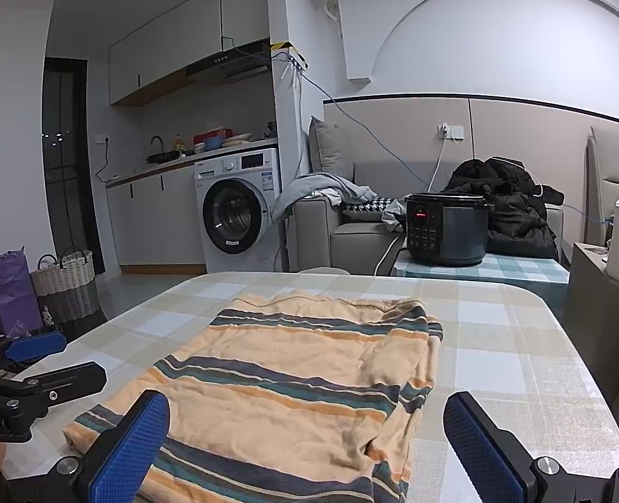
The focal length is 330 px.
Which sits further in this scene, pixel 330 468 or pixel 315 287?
pixel 315 287

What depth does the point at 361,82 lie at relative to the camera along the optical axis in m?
2.679

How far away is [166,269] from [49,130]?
2181 mm

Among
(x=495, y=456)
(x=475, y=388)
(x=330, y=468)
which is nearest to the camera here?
(x=495, y=456)

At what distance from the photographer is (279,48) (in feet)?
6.618

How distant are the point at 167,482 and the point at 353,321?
30.4 centimetres

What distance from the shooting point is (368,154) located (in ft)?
8.646

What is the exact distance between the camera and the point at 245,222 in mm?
2324

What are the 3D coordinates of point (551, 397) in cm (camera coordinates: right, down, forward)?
(23.1, 12.6, 22.6)

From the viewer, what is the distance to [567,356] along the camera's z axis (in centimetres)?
28.0

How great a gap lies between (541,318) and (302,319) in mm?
348

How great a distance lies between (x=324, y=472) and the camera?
0.174m

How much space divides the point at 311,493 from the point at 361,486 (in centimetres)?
2.9

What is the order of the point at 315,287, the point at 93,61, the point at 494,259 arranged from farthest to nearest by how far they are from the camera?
the point at 93,61 > the point at 494,259 > the point at 315,287

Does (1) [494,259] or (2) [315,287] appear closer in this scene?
(2) [315,287]

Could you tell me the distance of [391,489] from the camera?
15.6 cm

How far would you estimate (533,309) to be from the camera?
1.366 ft

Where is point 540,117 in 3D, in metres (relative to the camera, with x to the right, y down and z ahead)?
(1.897, -1.209, 2.097)

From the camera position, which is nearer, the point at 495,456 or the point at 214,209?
the point at 495,456

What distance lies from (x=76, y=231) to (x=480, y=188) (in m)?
3.741

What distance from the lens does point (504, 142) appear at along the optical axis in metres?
2.284

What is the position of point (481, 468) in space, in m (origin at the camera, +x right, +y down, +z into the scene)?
(0.052, 0.061, 0.072)

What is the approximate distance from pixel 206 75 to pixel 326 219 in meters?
2.208
